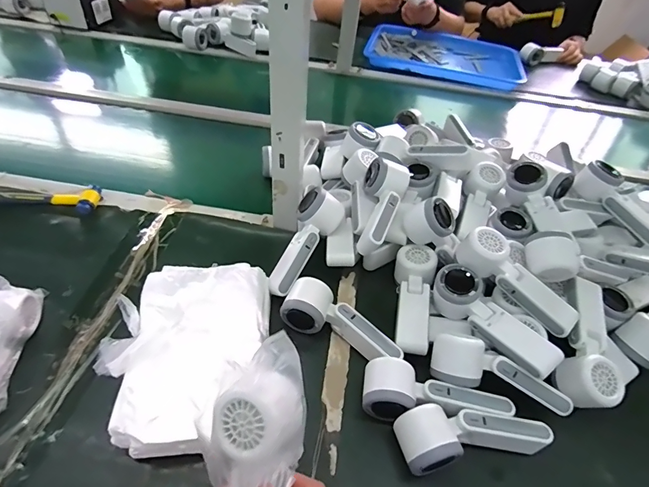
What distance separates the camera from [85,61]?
1276mm

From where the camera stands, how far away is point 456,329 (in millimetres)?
522

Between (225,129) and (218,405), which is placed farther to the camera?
(225,129)

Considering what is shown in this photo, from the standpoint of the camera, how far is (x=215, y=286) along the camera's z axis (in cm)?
50.9

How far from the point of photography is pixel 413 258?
56.6 cm

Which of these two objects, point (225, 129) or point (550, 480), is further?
point (225, 129)

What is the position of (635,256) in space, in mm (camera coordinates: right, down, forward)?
(449, 19, 569)

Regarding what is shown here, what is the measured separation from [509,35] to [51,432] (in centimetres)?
180.7

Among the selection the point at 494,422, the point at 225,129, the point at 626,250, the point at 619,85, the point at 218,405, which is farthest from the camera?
the point at 225,129

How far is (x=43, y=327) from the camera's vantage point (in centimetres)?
50.7

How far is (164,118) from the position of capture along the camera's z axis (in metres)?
2.026

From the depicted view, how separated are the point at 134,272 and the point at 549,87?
1432 millimetres

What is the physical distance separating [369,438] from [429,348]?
128 mm

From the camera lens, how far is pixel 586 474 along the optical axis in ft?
1.420

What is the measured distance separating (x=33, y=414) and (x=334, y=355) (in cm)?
34.5

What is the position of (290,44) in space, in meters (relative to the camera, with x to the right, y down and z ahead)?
(-0.039, -0.228, 0.450)

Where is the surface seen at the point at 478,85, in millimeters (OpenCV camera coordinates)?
(445, -458, 1139)

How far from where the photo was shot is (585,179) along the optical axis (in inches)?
26.21

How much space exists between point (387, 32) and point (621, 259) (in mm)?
1050

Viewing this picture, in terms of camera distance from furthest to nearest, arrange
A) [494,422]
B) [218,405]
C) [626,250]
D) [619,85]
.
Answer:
[619,85] → [626,250] → [494,422] → [218,405]

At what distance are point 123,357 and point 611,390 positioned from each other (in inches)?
21.60

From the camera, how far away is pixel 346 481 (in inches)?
16.22

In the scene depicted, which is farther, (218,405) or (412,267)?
(412,267)
